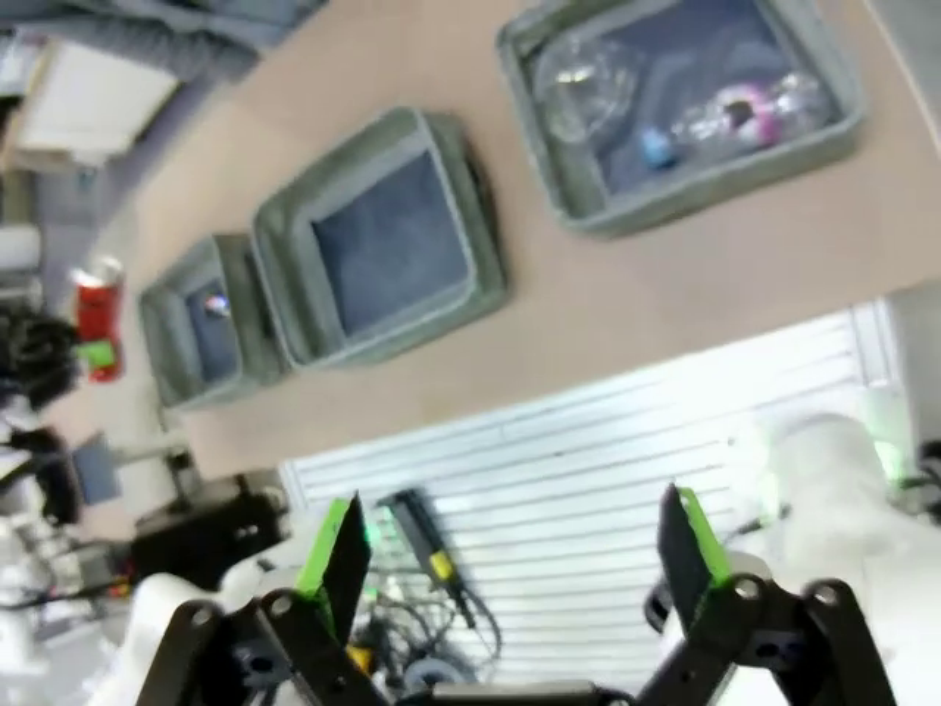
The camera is 50.4 cm above the table.
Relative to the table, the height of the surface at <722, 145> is 4.6 cm.
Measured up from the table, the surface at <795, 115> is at 5.6 cm.
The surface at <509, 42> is 6.3 cm above the table.
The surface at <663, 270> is 0.0 cm above the table.
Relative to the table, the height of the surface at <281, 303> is 6.9 cm.
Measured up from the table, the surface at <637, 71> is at 2.5 cm.
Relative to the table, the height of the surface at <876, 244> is 0.0 cm.
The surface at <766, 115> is 6.2 cm above the table.
